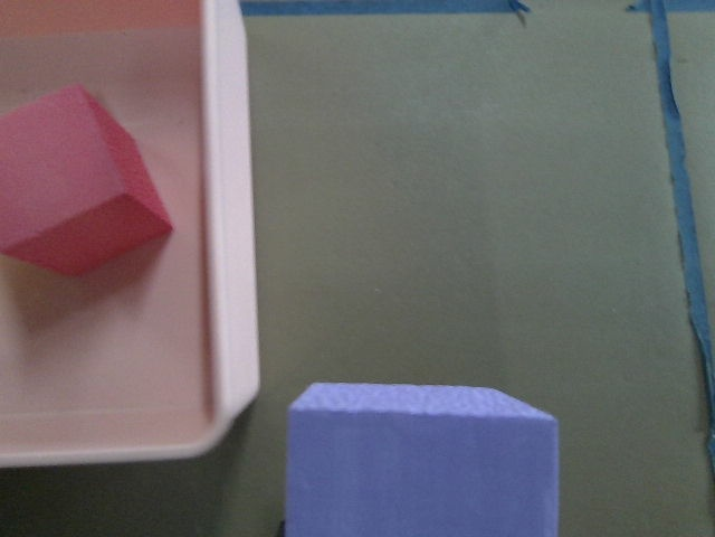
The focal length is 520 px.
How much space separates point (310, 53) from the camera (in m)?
0.312

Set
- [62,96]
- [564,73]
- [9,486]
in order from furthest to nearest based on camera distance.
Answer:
[564,73] → [9,486] → [62,96]

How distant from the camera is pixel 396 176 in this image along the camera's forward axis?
0.297 m

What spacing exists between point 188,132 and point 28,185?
0.094 metres

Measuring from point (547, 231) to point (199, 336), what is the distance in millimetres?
201

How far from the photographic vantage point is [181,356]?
0.277 m

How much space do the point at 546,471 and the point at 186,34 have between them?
0.308 metres

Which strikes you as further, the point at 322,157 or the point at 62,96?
the point at 322,157

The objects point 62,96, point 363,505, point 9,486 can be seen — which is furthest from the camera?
point 9,486

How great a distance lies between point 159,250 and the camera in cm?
28.8

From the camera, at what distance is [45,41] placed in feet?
1.021

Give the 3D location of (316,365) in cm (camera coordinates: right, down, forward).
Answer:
(-2.3, 5.3, 27.8)

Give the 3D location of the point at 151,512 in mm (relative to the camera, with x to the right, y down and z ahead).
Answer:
(-106, 126, 263)

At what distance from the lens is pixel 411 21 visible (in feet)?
1.036

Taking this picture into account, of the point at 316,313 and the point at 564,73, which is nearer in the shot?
the point at 316,313

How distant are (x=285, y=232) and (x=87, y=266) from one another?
0.354 ft

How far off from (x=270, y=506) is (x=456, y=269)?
0.158 metres

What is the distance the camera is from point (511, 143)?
300 millimetres

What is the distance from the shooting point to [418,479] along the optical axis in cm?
11.4

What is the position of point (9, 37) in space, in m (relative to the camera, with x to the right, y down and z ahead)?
(-0.211, -0.139, 0.310)

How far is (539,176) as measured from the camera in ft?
0.973

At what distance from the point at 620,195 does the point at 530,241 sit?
2.34 inches

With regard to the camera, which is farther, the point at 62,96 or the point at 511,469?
the point at 62,96
